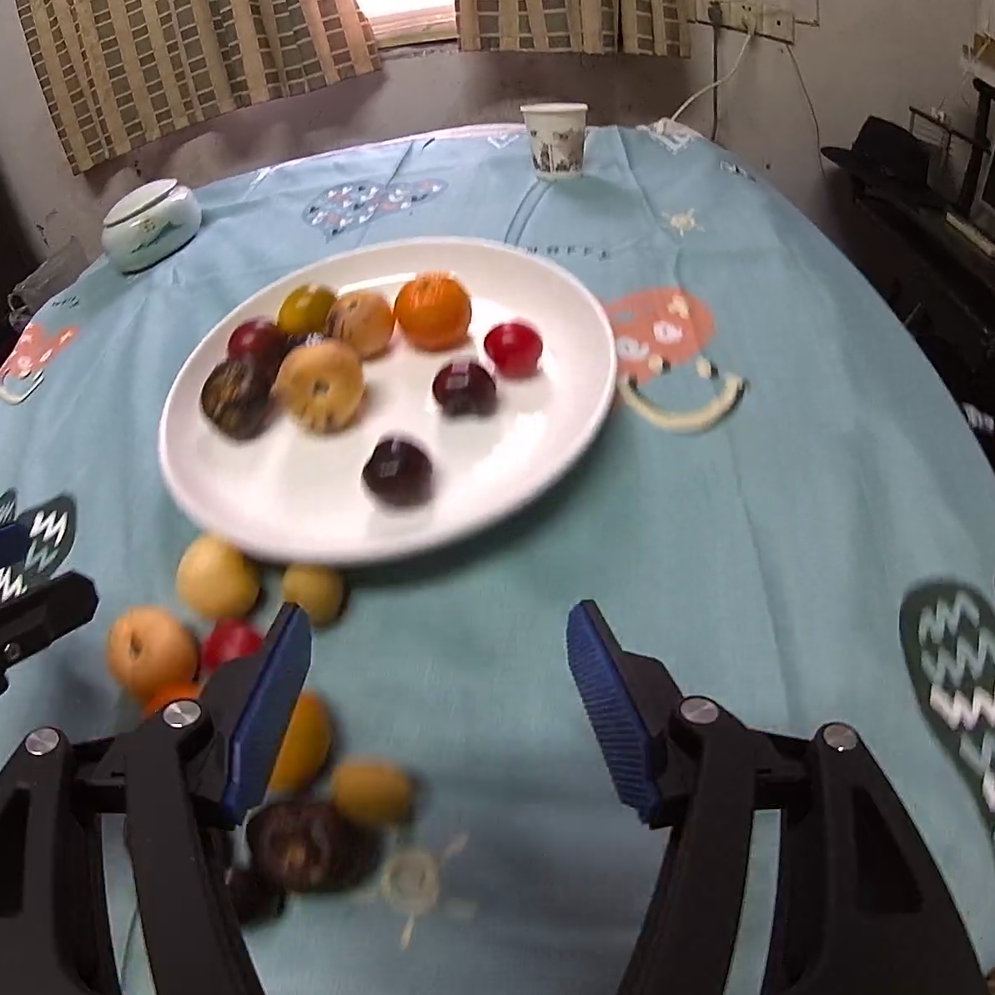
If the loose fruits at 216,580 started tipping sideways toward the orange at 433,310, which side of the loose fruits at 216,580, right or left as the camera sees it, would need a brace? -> right
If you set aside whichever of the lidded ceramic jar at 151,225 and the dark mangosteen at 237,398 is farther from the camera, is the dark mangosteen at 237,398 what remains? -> yes
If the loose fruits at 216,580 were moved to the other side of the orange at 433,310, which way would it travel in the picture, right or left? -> right
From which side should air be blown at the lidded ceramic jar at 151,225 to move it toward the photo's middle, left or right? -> left
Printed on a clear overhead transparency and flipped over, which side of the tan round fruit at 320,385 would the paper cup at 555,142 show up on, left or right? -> left
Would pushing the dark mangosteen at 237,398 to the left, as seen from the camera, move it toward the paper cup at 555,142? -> no
